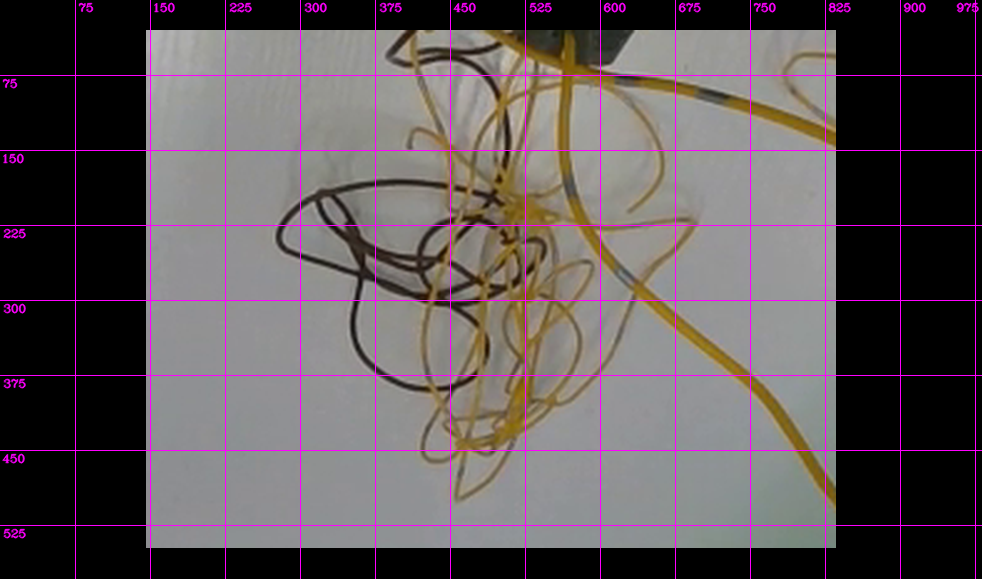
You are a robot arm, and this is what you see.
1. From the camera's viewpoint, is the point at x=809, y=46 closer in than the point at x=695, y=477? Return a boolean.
true
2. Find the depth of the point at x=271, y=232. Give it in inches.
about 12 in
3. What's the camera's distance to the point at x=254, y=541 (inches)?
about 15 in
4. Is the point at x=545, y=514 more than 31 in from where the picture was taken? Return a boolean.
false
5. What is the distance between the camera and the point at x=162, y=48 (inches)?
about 11 in
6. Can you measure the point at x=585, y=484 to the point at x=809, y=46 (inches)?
about 7 in
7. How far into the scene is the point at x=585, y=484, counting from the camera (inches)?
about 14 in
